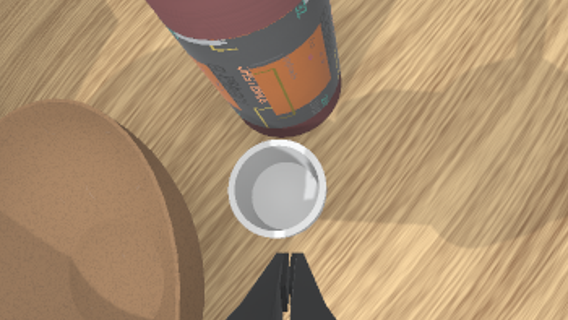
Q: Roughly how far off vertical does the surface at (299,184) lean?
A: Approx. 90°.
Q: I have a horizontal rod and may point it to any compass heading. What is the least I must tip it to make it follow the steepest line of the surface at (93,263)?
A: Approx. 0°.
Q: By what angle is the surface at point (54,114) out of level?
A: Approx. 86°.
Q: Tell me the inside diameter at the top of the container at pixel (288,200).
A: Approx. 3.7 cm.
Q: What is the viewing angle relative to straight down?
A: Approx. 19°.
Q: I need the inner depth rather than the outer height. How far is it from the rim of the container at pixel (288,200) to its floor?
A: Approx. 2.0 cm.
